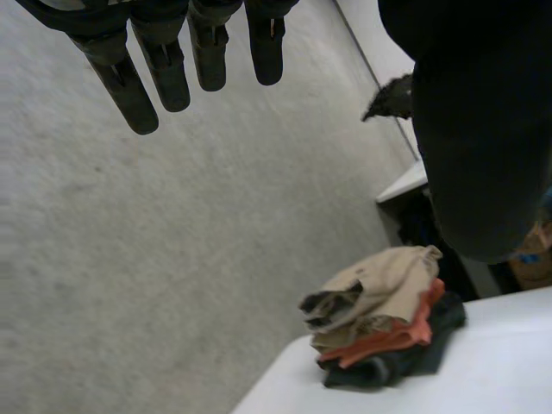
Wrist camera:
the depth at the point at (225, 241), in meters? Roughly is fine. Somewhere near 0.90 meters.
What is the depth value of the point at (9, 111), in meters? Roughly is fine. 0.63 meters.
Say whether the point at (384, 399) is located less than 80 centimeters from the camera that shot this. Yes.
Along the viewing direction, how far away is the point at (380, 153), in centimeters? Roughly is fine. About 205 centimeters from the camera.
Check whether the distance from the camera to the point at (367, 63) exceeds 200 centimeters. Yes.
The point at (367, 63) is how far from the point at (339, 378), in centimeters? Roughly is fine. 232 centimeters
